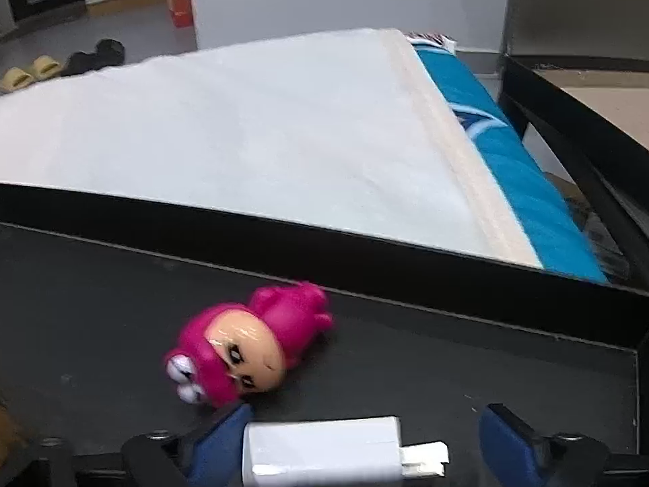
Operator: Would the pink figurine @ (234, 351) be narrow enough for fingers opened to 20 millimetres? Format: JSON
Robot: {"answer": false}
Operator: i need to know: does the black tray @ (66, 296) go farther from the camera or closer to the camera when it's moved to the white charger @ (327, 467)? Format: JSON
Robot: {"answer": "closer"}
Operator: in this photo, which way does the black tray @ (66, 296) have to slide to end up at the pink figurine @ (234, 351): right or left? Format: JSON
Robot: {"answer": "right"}
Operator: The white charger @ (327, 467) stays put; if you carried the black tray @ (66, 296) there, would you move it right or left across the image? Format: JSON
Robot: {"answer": "right"}
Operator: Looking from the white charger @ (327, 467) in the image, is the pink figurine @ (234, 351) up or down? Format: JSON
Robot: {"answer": "up"}
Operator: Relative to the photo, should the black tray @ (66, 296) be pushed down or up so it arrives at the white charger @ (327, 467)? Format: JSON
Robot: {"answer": "down"}
